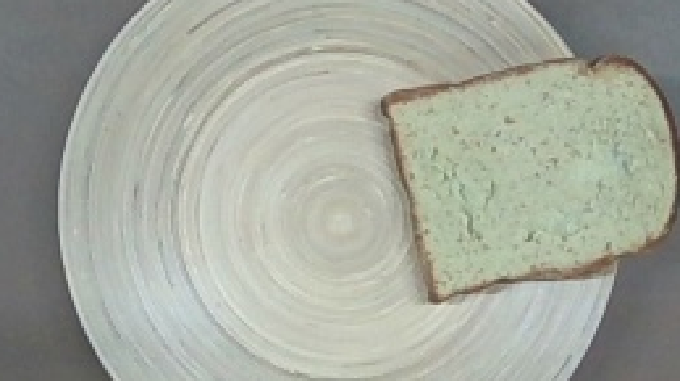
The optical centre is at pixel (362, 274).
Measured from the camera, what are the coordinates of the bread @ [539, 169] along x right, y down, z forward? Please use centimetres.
(9.1, -5.4, 52.2)
